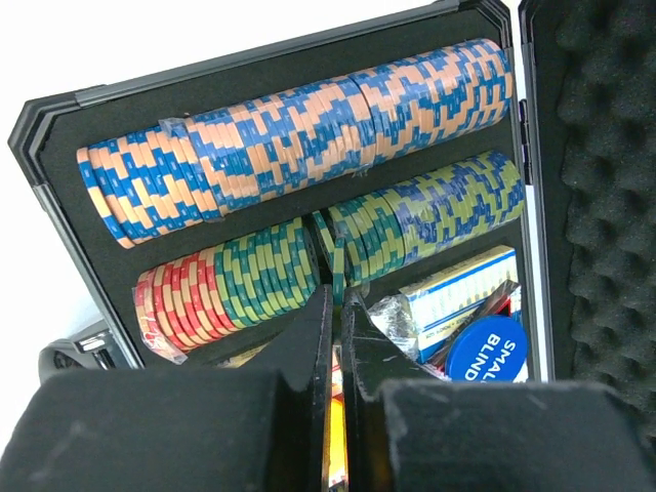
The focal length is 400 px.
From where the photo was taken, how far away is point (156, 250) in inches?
6.28

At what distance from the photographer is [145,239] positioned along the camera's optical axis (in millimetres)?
152

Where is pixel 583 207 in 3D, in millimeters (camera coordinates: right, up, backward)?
(127, 20, -202)

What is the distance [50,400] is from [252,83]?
0.471 ft

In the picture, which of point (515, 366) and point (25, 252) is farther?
point (515, 366)

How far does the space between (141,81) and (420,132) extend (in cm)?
10.9

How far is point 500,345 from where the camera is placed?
0.204 metres

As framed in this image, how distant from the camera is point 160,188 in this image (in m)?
0.139

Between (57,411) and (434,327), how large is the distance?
0.615ft

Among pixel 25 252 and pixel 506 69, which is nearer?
pixel 506 69

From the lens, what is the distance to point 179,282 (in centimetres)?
15.7

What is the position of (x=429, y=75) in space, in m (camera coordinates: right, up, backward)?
(0.039, 0.070, -0.162)

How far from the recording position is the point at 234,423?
0.031 m

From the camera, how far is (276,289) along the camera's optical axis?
164mm

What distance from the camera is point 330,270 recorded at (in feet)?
0.546

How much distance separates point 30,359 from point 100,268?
3.77 inches

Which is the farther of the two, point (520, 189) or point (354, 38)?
point (520, 189)
